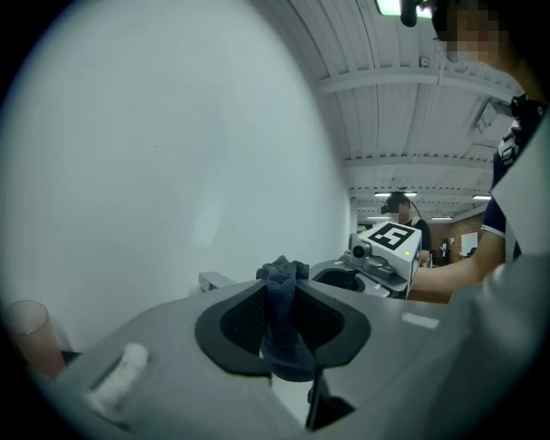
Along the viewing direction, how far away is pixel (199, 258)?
238 millimeters
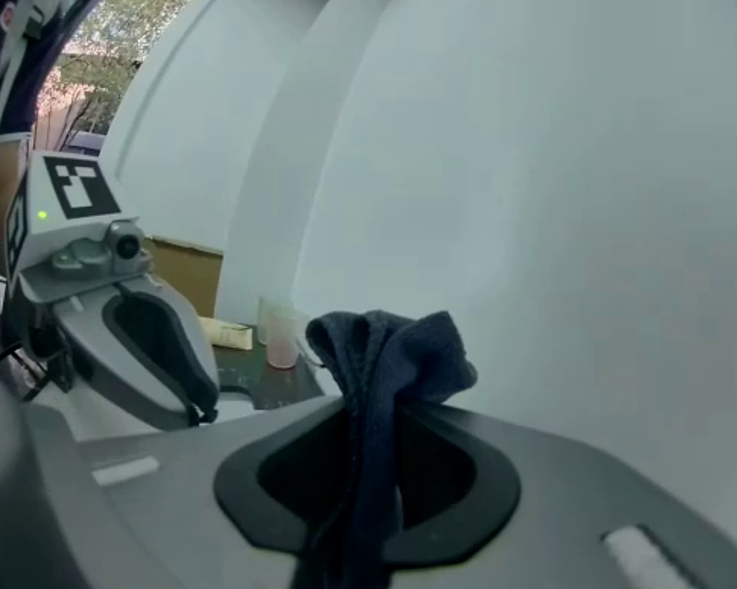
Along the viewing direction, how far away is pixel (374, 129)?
388 millimeters
